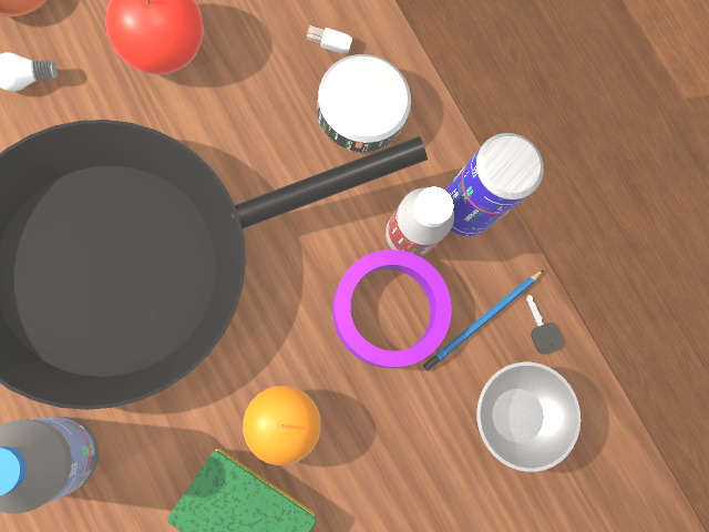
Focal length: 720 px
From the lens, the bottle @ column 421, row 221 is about 57 centimeters away.
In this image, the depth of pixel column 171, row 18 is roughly 60 centimeters.
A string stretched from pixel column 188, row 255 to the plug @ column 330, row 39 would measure 24 centimeters.
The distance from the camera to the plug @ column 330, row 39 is 68 centimeters.
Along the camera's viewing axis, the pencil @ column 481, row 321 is 65 centimeters out.
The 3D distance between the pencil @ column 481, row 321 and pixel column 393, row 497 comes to 17 centimeters.
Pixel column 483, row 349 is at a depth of 65 centimeters.
